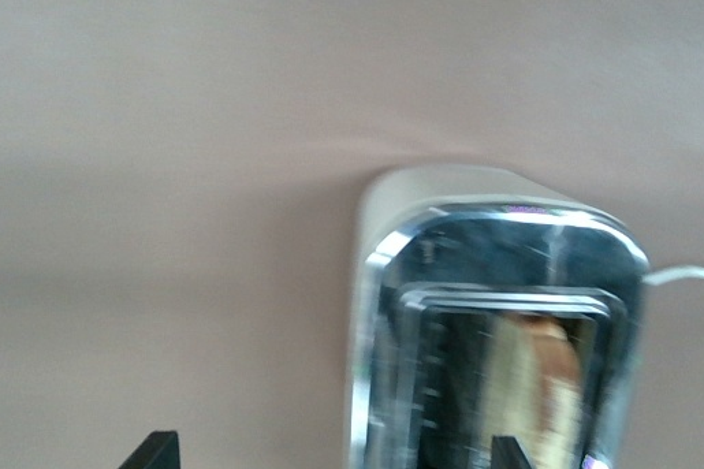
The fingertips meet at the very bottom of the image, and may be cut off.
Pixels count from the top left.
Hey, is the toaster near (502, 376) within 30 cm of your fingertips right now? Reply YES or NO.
YES

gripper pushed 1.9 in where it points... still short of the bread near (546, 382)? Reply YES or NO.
YES

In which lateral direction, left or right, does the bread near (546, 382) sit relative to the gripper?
right

